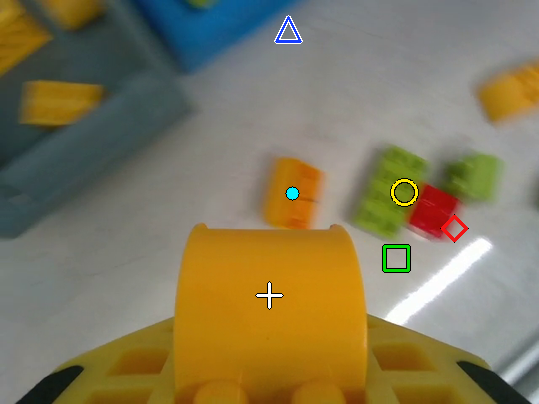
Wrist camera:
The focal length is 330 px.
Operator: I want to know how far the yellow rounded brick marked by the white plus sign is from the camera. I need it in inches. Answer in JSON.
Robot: {"estimate_in": 2.0}
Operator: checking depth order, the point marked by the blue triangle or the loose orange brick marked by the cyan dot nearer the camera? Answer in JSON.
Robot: {"estimate": "loose orange brick marked by the cyan dot"}
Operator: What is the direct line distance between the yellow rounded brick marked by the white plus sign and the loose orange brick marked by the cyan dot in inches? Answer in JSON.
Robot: {"estimate_in": 6.8}
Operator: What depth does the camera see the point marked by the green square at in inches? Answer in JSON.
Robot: {"estimate_in": 9.7}
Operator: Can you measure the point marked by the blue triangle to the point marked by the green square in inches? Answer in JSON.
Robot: {"estimate_in": 7.8}
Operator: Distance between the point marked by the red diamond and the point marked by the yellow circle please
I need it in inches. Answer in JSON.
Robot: {"estimate_in": 2.1}
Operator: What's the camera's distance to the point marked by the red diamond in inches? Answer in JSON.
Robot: {"estimate_in": 9.8}
